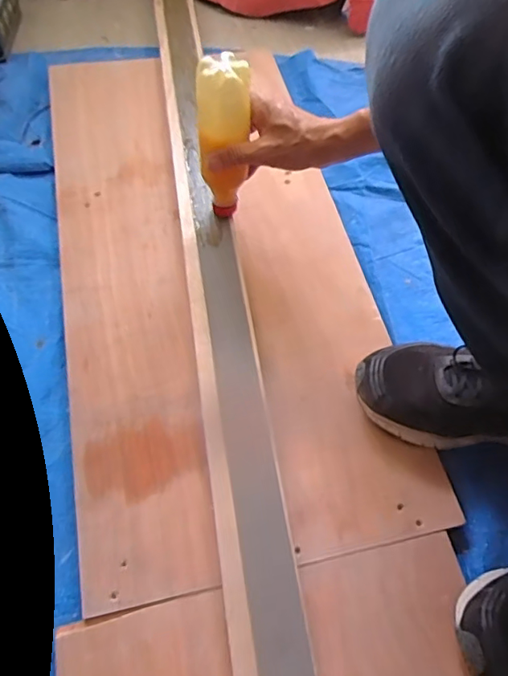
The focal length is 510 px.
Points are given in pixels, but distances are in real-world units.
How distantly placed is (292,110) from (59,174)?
1.045ft

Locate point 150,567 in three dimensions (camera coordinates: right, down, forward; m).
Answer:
(-0.088, 0.196, 0.436)

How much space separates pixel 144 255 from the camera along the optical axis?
60.1 cm

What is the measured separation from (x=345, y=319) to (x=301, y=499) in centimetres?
20.9

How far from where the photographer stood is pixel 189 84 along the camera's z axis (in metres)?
0.730

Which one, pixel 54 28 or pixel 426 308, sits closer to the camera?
pixel 426 308

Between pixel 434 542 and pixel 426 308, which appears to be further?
pixel 426 308

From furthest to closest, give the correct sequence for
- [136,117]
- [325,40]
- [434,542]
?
[325,40], [136,117], [434,542]

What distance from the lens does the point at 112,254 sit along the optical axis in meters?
0.596

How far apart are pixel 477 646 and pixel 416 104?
0.387 metres

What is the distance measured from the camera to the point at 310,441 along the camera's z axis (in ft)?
1.641

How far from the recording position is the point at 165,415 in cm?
50.3

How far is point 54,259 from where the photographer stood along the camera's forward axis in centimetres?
60.9

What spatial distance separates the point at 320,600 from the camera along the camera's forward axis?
0.431 meters

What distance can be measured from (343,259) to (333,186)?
0.435 feet

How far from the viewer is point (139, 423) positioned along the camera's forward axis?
0.498 meters

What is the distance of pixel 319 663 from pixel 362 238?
0.464 metres

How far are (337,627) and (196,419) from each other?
0.217m

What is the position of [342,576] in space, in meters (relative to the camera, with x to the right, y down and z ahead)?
(0.077, 0.207, 0.443)

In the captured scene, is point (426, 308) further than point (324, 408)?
Yes

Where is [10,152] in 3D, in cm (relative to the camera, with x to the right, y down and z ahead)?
(-32.9, -25.1, 68.9)

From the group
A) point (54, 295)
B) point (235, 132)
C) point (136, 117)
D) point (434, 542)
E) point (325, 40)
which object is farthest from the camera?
point (325, 40)

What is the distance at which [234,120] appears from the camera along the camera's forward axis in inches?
19.48
